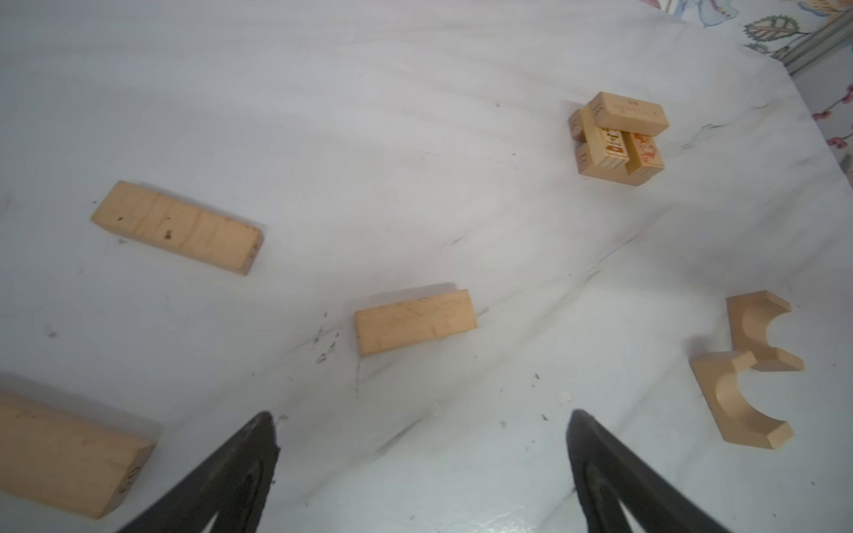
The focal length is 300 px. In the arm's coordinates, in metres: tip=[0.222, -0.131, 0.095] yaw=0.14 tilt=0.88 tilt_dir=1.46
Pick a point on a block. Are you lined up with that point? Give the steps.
Block: pixel (143, 215)
Where the gripper would land if it went straight down: (376, 410)
Error right in the picture: about -0.130 m
Error up in the picture: about 0.094 m
Picture right, in the arm's axes = (cos(yaw), sin(yaw)) = (cos(0.14), sin(0.14)) = (0.990, 0.140)
Picture up, in the arm's axes = (-sin(yaw), cos(yaw)) = (-0.140, 0.990)
Move = error right * picture right + error up * picture up = -0.130 * (0.990, 0.140) + 0.094 * (-0.140, 0.990) = (-0.142, 0.075) m
Target = tip + move = (0.222, -0.131) + (-0.142, 0.075) = (0.080, -0.056) m
Length of the move = sqrt((-0.142)^2 + 0.075^2) = 0.161 m
Lined up (within 0.02 m)? 0.161 >= 0.02, so no
